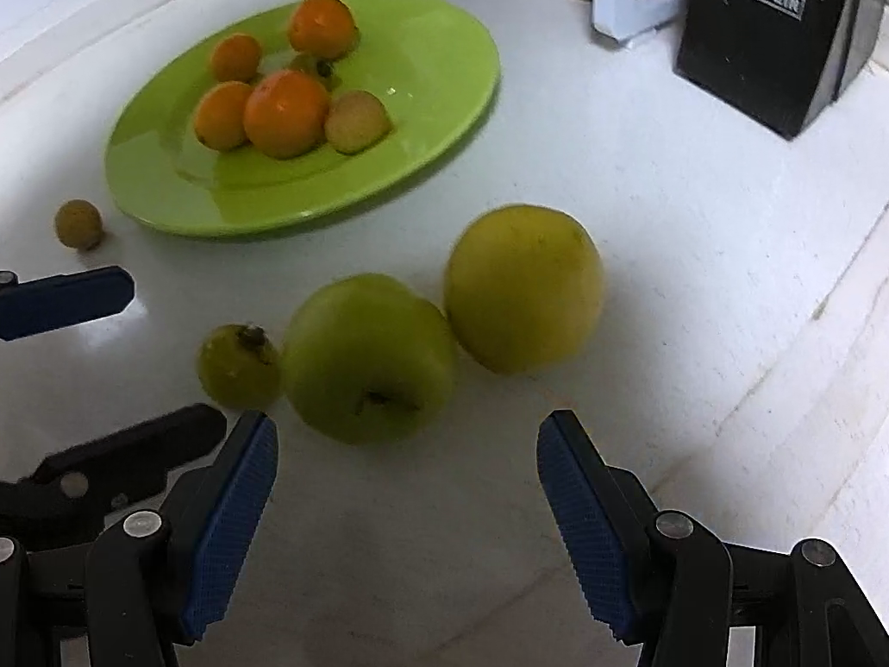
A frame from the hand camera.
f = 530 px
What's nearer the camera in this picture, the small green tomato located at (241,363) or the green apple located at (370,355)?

green apple

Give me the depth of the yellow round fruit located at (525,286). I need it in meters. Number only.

0.139

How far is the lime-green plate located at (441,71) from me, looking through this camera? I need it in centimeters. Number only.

26.1

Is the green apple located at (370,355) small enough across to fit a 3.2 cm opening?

No

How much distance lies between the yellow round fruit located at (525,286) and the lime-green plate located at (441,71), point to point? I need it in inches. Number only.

6.4

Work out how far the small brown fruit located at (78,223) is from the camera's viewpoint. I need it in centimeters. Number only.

22.9

